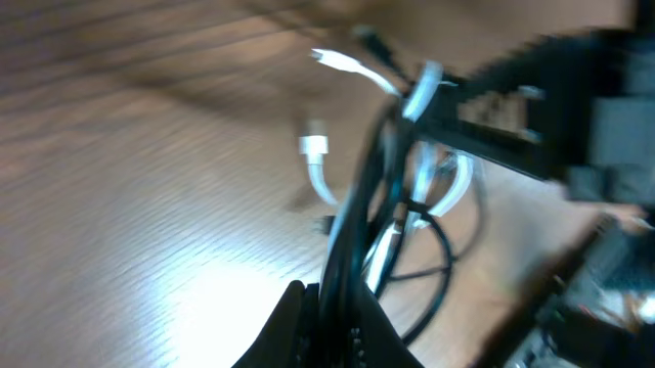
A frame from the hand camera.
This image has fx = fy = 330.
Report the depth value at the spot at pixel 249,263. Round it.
Estimated at 25 centimeters.
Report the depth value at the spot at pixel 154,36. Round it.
Estimated at 22 centimeters.
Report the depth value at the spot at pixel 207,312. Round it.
Estimated at 24 centimeters.
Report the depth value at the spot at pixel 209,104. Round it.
Estimated at 23 centimeters.
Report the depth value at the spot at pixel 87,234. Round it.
Estimated at 21 centimeters.
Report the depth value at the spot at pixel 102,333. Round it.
Estimated at 21 centimeters.
